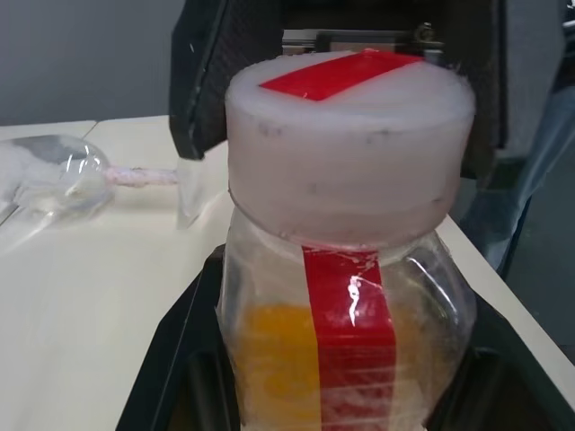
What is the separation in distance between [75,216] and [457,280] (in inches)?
13.59

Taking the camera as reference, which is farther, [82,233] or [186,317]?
[82,233]

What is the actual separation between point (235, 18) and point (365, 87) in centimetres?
2.7

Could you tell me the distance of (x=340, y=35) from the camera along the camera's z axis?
0.095m

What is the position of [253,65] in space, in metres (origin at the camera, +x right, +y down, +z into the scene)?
(-0.007, -0.028, 0.065)

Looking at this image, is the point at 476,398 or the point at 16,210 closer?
the point at 476,398

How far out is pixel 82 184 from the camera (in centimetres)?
30.9

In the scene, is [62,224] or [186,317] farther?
[62,224]

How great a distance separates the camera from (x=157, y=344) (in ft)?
0.199

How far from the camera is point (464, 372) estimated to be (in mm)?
61

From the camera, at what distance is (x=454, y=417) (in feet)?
0.206

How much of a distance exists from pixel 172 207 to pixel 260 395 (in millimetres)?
290

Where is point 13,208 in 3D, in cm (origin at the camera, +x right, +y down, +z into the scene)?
(-26.4, -0.9, 33.3)

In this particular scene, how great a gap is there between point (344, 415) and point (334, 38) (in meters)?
0.090

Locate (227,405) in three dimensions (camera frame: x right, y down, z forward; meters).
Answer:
(-0.011, 0.033, 0.063)

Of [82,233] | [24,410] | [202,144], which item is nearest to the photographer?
[202,144]

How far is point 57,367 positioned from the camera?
0.660ft

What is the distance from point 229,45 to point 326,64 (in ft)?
0.059

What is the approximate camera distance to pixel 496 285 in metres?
0.247

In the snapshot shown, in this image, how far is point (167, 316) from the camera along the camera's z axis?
0.066 metres

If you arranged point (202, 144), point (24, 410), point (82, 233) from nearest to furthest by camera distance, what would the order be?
point (202, 144), point (24, 410), point (82, 233)

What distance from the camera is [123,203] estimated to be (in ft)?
1.110
